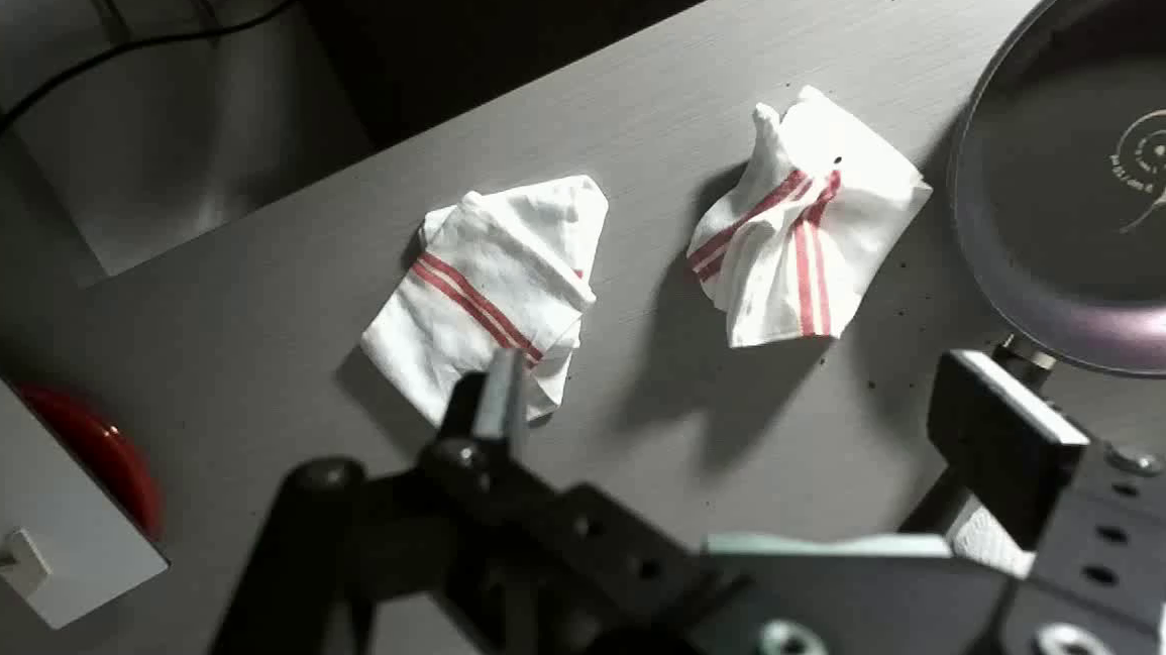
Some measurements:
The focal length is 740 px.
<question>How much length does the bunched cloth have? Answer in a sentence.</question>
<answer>The overall length of the bunched cloth works out to 7.6 inches.</answer>
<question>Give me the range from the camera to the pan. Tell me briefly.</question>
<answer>The depth at the pan is 21.7 inches.</answer>
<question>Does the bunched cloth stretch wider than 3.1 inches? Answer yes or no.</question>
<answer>yes</answer>
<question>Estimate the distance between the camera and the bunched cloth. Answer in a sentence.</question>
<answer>The estimated depth of the bunched cloth from the camera is 21.8 inches.</answer>
